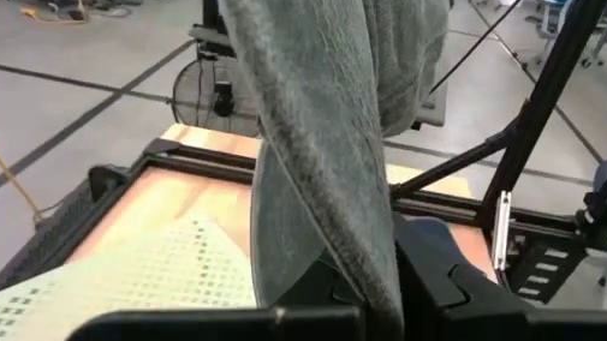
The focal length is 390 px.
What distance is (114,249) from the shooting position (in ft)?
1.579

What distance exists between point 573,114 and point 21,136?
4630 millimetres

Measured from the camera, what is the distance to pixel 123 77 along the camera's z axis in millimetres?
3113

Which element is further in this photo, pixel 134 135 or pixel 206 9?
pixel 134 135

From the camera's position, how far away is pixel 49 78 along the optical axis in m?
2.965

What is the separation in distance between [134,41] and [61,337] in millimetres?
3854

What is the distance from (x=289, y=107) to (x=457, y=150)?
9.931 ft

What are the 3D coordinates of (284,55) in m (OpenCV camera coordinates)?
(-0.003, -0.021, 0.071)

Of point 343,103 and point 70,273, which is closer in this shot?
point 343,103

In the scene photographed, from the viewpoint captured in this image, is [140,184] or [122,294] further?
[140,184]

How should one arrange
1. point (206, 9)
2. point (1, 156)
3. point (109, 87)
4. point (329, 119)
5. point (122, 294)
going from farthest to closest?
point (109, 87) → point (1, 156) → point (206, 9) → point (122, 294) → point (329, 119)

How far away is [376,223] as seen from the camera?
0.078 metres

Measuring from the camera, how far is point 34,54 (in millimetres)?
3230

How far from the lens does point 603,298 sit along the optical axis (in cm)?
168.9

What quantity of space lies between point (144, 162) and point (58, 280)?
442 mm

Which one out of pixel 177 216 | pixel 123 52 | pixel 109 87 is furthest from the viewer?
pixel 123 52

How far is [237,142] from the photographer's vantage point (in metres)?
0.979

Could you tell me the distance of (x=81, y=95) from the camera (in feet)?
9.235

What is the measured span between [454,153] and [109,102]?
2491 millimetres

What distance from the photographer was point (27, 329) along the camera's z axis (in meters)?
0.393

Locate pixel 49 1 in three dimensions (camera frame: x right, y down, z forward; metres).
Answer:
(-2.576, -1.726, 4.106)

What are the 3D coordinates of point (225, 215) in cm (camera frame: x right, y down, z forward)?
(-14.9, 8.6, 76.8)

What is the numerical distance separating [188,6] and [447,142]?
365.4 cm
